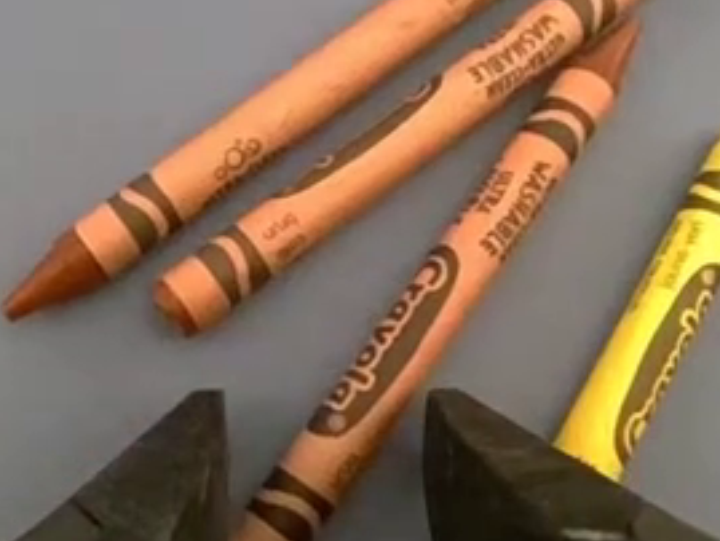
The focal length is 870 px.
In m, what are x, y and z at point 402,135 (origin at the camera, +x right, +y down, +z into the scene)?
(0.005, -0.017, 0.114)

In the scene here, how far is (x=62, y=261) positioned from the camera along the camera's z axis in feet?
0.341

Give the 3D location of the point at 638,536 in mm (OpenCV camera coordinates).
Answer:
(21, 21, 71)

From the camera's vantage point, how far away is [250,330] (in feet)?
0.365

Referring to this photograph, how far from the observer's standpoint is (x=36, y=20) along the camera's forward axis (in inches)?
4.56

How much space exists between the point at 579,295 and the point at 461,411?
0.029m

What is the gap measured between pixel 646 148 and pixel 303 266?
5.0 cm

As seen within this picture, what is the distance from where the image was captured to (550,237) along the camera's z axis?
0.120 metres

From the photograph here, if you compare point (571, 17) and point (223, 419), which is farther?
point (571, 17)

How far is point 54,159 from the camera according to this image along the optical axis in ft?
0.368

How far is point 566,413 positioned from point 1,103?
0.084m

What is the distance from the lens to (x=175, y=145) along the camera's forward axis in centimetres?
11.5

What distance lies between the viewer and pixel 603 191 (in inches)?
4.84

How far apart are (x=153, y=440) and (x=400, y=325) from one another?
0.036m

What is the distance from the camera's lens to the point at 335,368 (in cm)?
11.2

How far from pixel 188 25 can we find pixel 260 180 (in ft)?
0.080

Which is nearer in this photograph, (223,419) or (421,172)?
(223,419)

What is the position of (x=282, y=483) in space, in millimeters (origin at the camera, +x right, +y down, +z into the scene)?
(-9, 25, 103)

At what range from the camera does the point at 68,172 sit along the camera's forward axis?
11.2 cm

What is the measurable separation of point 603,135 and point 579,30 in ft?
0.047
